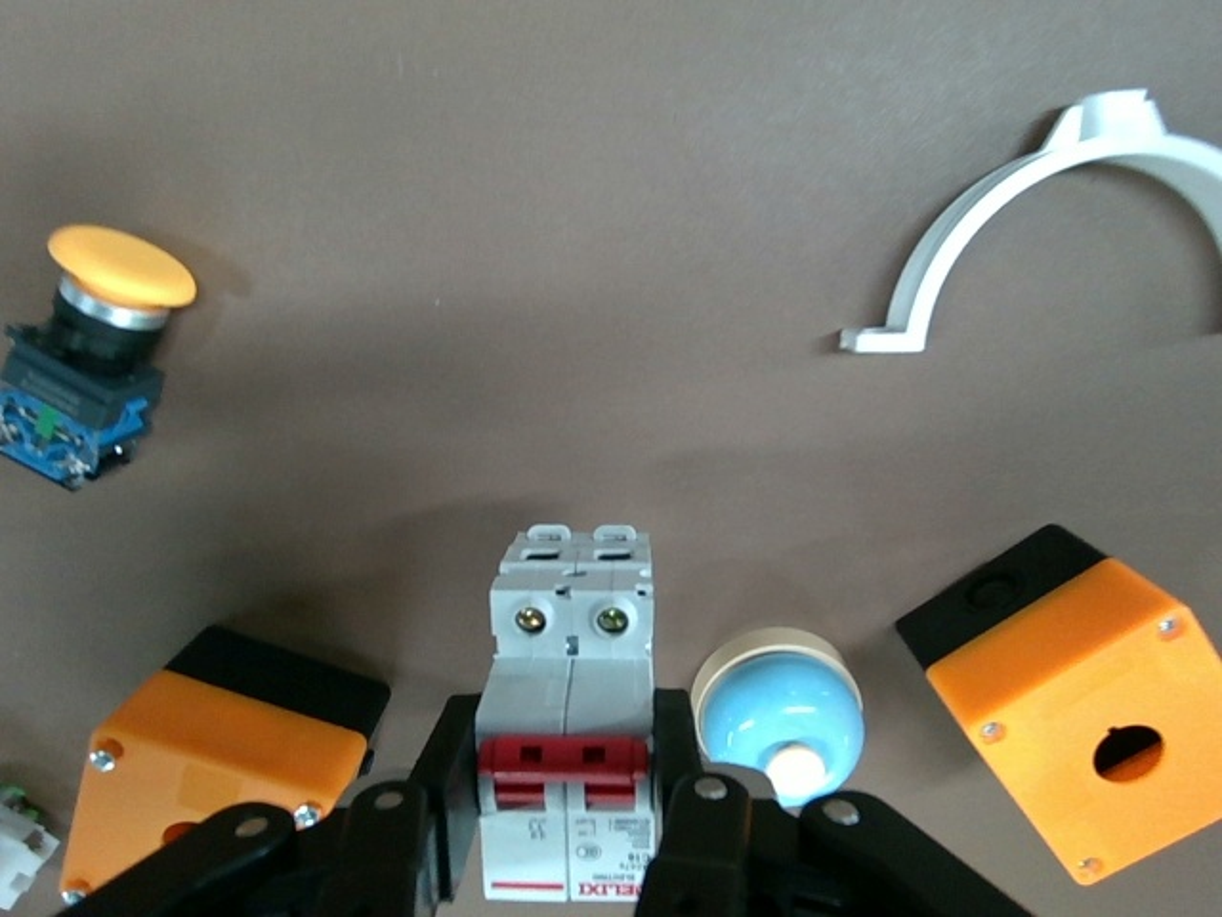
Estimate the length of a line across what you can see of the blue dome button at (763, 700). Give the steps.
Actual size ≈ 6.4 cm
Edges: (701, 665), (861, 755)
Size in pixels = sqrt((861 - 701)^2 + (755 - 665)^2) = 184 px
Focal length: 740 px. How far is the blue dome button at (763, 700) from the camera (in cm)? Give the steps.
Distance from the camera = focal length * actual size / size in pixels = 740 * 6.4 / 184 = 25.7 cm
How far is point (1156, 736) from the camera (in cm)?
22.8
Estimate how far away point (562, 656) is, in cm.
15.8
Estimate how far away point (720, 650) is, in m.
0.283
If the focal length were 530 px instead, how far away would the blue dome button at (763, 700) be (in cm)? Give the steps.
Distance from the camera = focal length * actual size / size in pixels = 530 * 6.4 / 184 = 18.4 cm
